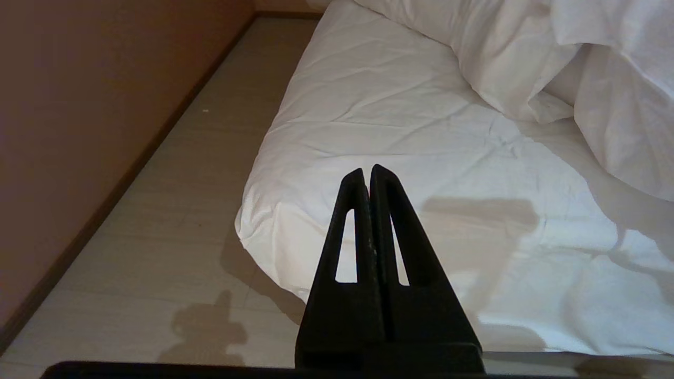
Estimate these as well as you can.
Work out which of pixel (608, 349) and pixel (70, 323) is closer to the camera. pixel (608, 349)
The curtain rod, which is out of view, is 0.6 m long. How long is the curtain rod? The curtain rod is 0.6 m long.
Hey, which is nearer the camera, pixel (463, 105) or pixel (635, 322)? pixel (635, 322)
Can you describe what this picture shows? A black gripper points toward the corner of a bed with rumpled white bedding, with a pale wood-look floor and a reddish-brown wall to the left.
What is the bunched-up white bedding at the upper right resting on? On the bed
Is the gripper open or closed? The gripper is closed.
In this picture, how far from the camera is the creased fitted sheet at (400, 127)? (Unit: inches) approx. 19.5 inches
